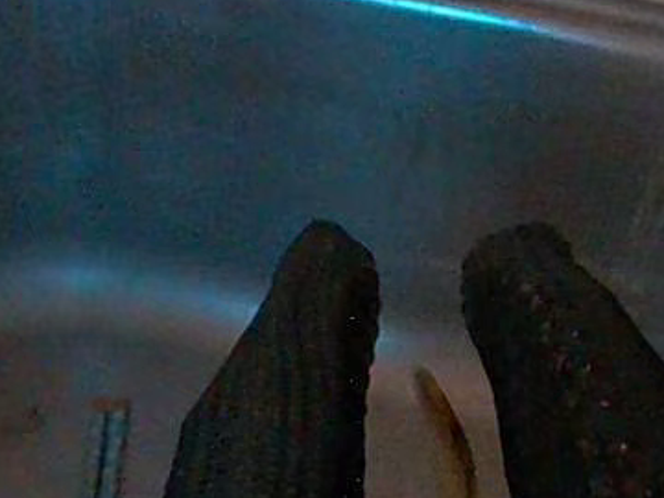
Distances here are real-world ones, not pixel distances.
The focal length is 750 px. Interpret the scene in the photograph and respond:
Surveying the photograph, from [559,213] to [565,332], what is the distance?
0.789ft

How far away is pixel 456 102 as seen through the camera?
0.948ft

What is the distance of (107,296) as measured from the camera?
0.35 meters

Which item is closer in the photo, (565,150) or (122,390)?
(565,150)

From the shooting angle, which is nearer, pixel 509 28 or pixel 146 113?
pixel 509 28

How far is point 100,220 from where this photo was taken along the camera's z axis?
34.2 cm

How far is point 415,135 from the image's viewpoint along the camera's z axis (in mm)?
300

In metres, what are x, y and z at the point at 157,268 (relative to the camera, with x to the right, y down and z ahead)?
(-0.083, 0.009, 0.354)

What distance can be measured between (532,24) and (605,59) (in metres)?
0.03

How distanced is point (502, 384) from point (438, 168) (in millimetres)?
228

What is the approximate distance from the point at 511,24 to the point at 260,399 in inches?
9.36

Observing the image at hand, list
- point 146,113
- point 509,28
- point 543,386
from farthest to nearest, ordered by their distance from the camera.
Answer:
point 146,113
point 509,28
point 543,386

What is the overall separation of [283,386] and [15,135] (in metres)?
0.28

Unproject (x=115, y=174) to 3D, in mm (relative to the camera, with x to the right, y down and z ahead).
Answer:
(-96, -33, 329)

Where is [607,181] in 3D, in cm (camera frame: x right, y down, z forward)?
(11.0, -2.7, 28.8)

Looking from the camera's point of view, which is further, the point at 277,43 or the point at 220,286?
the point at 220,286

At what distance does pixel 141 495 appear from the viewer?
0.30 metres

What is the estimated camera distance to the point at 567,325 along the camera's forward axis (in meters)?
0.07

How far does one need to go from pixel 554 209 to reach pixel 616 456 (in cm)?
25.1

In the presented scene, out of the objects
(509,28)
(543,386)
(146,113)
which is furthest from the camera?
(146,113)

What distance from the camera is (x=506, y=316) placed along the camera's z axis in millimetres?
83

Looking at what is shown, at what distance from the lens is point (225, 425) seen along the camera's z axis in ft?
0.22

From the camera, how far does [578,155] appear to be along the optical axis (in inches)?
11.29
